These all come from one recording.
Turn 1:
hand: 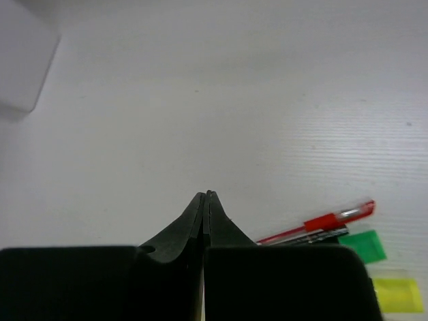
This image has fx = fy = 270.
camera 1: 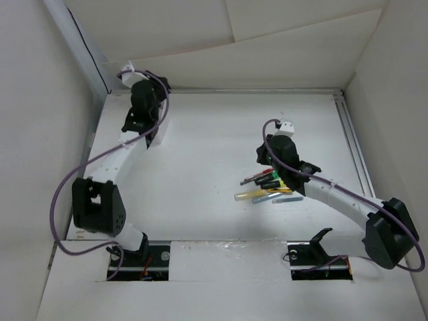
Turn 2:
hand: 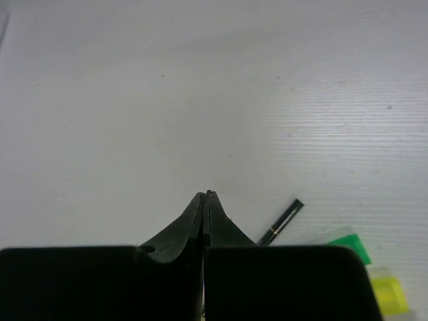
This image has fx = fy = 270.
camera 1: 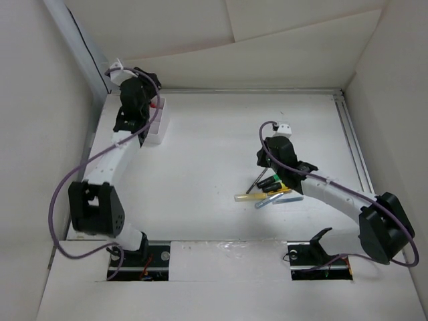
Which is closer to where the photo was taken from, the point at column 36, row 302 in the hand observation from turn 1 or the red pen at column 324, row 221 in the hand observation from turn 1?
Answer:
The point at column 36, row 302 in the hand observation from turn 1.
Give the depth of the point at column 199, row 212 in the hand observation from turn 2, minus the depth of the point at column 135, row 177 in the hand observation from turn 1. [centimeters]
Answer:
-23.3 centimetres.
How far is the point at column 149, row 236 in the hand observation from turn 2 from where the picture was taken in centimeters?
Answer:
Approx. 28.3 centimetres.
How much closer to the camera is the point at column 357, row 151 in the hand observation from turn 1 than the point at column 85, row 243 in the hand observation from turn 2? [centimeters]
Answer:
4.9 centimetres.
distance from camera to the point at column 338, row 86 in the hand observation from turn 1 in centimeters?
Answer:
Approx. 27.6 centimetres.
